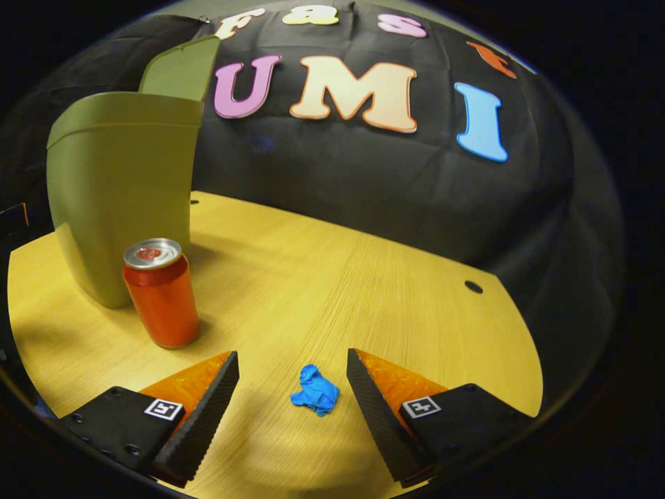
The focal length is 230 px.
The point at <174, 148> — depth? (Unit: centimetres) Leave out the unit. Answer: 19.6
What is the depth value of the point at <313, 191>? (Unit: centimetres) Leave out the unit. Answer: 66.3
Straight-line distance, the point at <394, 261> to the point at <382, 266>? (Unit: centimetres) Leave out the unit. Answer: 5.7
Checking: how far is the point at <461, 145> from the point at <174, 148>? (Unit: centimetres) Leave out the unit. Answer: 65.6
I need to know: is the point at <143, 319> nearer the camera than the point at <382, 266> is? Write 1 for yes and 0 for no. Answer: 1
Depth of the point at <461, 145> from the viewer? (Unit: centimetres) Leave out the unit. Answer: 46.9
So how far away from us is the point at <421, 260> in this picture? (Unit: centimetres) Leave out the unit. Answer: 56.1
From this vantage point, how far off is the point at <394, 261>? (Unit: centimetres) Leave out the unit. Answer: 51.5
